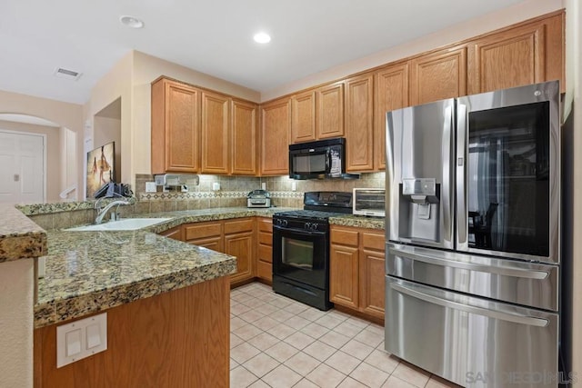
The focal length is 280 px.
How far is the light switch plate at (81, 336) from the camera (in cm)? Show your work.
Opposite edges: (106, 312), (57, 368)
Physical size ≈ 18.9 cm
Apparent size = √((106 − 57)² + (368 − 312)²) = 74 px
Distance from the camera = focal length × physical size ÷ apparent size = 280 × 18.9 ÷ 74 = 71.5 cm
